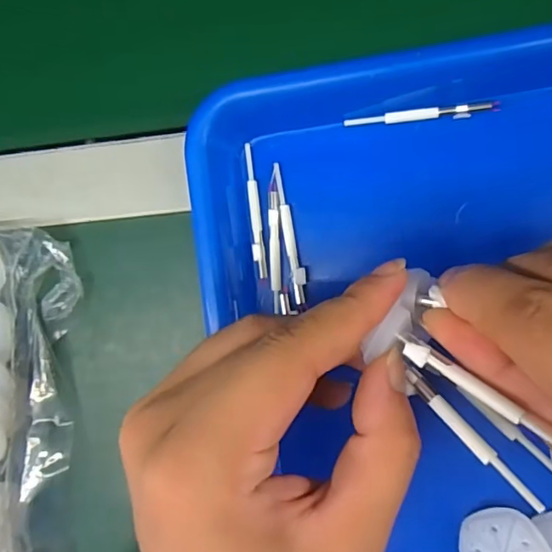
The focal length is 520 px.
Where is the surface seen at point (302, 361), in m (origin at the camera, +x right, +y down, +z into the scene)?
(0.008, 0.024, 0.150)

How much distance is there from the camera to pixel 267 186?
25.4cm

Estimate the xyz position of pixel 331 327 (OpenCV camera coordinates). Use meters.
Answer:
(0.017, 0.015, 0.155)

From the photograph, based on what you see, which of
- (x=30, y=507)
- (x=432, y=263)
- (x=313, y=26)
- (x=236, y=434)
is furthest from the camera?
(x=313, y=26)

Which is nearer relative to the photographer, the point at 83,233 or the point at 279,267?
the point at 279,267

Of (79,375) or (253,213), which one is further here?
(79,375)

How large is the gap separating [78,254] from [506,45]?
0.23 metres

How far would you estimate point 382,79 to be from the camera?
0.789 feet

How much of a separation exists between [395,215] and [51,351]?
189 millimetres

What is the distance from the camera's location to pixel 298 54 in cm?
81.3

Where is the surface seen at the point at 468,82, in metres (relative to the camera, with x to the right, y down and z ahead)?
(0.090, -0.090, 0.233)

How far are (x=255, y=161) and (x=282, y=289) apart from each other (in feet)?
0.21

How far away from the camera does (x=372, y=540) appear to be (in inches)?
6.29

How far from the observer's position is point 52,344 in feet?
0.93

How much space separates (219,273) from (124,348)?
0.08 meters

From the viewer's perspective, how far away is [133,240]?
0.28 meters

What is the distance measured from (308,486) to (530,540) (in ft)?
0.41

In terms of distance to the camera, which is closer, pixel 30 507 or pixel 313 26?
pixel 30 507

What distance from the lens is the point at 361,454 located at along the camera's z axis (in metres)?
0.16

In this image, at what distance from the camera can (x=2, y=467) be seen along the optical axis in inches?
10.59

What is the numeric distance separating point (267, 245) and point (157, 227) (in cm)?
6.5

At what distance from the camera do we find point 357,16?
2.585 feet

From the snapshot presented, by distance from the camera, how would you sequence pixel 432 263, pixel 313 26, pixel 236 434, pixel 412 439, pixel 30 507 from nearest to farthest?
1. pixel 236 434
2. pixel 412 439
3. pixel 432 263
4. pixel 30 507
5. pixel 313 26
